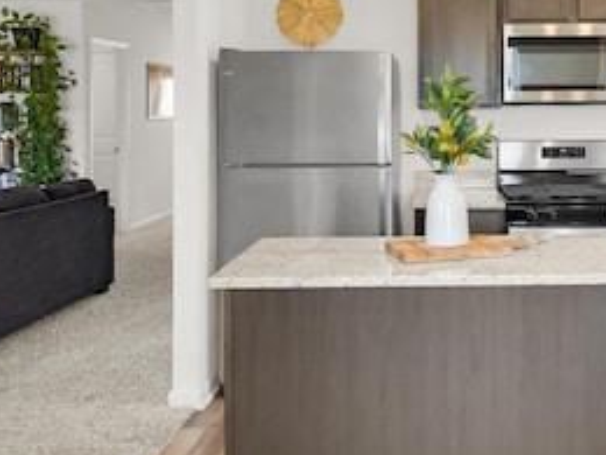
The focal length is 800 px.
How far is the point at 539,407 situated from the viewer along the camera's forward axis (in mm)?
2242

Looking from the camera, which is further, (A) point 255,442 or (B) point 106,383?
(B) point 106,383

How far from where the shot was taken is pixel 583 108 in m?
4.38

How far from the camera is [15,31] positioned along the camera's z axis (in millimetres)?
7772

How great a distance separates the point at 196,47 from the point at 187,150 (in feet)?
1.54

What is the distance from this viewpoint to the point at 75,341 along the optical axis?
4954 millimetres

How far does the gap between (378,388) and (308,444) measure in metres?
0.24

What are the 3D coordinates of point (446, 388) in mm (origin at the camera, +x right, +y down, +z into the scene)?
(407, 442, 2285)

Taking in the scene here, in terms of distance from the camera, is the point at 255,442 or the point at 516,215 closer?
the point at 255,442

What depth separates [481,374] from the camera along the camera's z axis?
2.26m

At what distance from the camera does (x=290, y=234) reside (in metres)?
3.88

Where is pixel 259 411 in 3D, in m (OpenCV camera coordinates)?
(-0.10, 0.50, 2.37)

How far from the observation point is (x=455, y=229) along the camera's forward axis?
239 centimetres

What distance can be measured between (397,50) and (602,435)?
2814 mm

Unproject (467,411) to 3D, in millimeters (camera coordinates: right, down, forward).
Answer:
(466, 507, 2284)

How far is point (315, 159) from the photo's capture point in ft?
12.5

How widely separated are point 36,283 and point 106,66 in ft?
14.8

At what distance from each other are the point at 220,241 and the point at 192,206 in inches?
9.9

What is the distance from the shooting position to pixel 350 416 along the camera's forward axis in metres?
2.33

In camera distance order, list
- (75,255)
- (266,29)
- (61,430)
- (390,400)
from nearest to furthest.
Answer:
(390,400)
(61,430)
(266,29)
(75,255)

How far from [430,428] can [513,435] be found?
0.77 ft

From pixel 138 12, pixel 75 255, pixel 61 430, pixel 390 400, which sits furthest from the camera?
pixel 138 12

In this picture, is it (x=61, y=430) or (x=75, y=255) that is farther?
(x=75, y=255)
